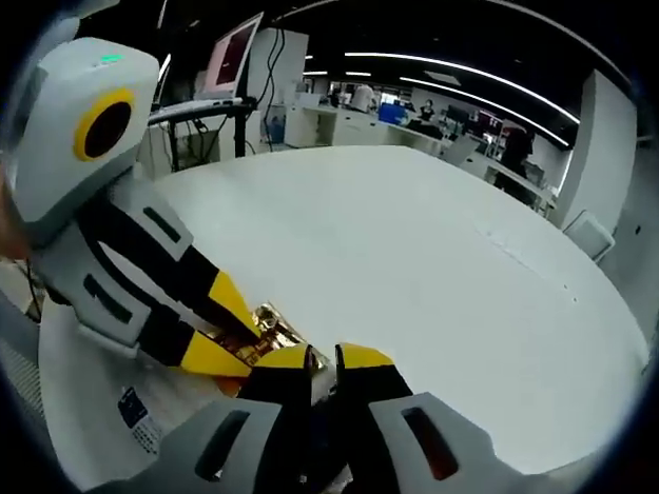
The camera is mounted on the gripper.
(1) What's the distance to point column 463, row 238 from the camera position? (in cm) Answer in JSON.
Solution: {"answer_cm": 28.3}
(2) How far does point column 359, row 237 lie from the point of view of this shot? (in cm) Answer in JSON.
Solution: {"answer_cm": 24.5}
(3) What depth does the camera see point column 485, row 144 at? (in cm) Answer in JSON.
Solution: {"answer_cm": 268.6}
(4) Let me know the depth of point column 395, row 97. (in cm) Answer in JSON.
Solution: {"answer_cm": 435.6}
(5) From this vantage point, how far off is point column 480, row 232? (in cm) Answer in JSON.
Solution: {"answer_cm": 31.1}
